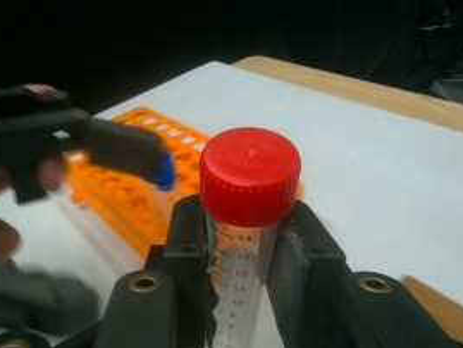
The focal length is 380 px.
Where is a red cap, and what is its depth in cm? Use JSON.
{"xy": [248, 185], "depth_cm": 6.3}
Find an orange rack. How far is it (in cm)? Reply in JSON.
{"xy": [112, 188], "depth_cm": 32.7}
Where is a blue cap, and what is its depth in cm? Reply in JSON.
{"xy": [164, 176], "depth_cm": 20.9}
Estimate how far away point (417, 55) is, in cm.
155.6
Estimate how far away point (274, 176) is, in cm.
6.4
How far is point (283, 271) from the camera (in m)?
0.081
